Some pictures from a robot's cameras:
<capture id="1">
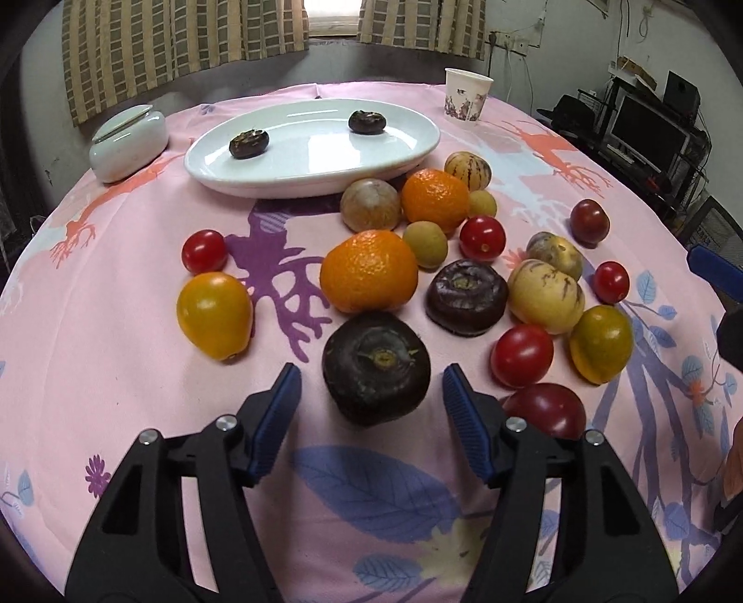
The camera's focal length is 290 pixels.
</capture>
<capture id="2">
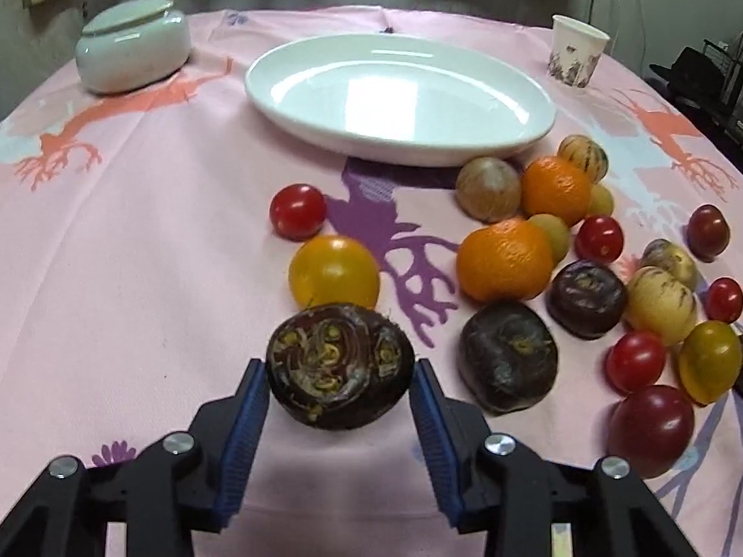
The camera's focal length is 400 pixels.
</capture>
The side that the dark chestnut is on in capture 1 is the left.
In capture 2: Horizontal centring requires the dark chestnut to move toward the left.
